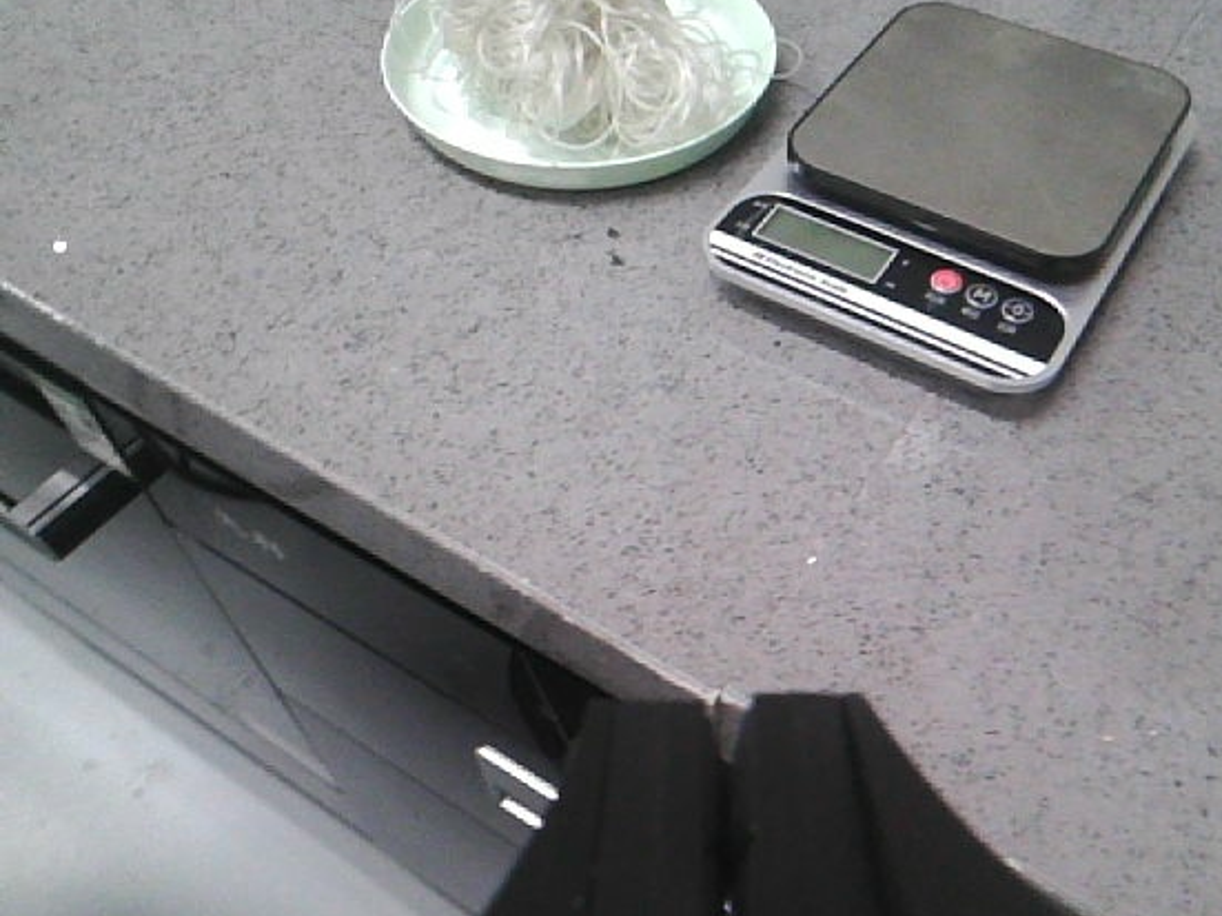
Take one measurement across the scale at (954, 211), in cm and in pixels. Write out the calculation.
Physical size ≈ 14.0 cm
Opposite edges: (812, 108), (1121, 263)
Apparent size = √((1121 - 812)² + (263 - 108)²) = 346 px
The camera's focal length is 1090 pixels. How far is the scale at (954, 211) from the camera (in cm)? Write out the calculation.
Distance from the camera = focal length × physical size / apparent size = 1090 × 14.0 / 346 = 44.1 cm
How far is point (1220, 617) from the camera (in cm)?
35.5
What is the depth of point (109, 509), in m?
0.67
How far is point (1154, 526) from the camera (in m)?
0.38
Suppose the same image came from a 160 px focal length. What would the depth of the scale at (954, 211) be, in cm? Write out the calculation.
Distance from the camera = focal length × physical size / apparent size = 160 × 14.0 / 346 = 6.5 cm
